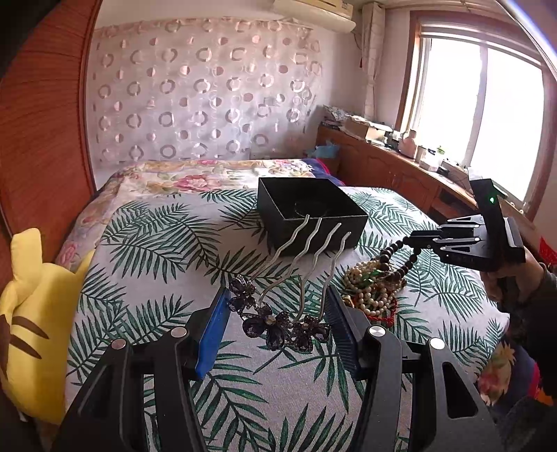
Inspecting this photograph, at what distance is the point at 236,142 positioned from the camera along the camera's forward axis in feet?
6.579

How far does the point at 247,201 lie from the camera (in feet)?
1.280

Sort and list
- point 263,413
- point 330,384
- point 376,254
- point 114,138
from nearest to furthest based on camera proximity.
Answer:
point 263,413 < point 330,384 < point 376,254 < point 114,138

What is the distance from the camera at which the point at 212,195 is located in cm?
39.5

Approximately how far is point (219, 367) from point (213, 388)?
0.85 inches

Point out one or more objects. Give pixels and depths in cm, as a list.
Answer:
- flowered hair comb [268, 328]: 10.6 cm
- black box [310, 209]: 36.8 cm

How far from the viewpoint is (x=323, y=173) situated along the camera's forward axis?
142.8 centimetres

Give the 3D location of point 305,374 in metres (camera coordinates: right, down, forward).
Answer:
(0.024, 0.122, 0.160)

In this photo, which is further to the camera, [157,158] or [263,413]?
[157,158]

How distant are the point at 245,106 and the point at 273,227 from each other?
2000 mm

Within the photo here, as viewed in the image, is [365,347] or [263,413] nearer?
[365,347]

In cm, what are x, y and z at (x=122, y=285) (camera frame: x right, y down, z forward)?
(-18.6, 5.8, 20.2)

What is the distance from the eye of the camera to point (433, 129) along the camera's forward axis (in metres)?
1.413

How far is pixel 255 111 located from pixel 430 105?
1.757 m

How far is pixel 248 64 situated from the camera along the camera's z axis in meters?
1.525

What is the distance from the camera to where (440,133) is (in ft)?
4.445

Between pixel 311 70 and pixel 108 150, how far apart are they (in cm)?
221.2

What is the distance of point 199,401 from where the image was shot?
0.127 m
